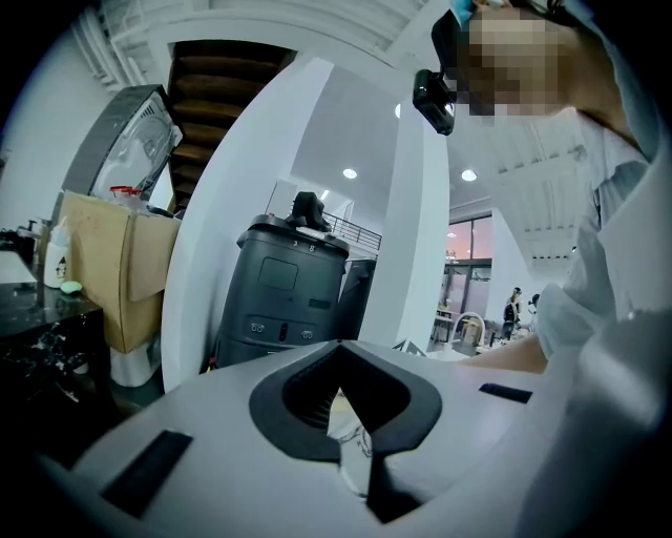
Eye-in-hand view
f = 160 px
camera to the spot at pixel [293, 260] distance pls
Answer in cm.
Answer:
The camera is 69.3 centimetres from the spot at pixel [293, 260].
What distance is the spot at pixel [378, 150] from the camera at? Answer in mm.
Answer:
Looks like 4101 millimetres.
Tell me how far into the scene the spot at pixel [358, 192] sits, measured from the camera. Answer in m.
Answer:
5.995 metres.
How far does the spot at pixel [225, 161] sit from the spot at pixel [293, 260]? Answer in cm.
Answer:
Roughly 52.0 centimetres.
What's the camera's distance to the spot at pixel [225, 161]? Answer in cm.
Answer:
About 49.6 centimetres from the camera.
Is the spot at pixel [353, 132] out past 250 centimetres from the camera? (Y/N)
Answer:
Y
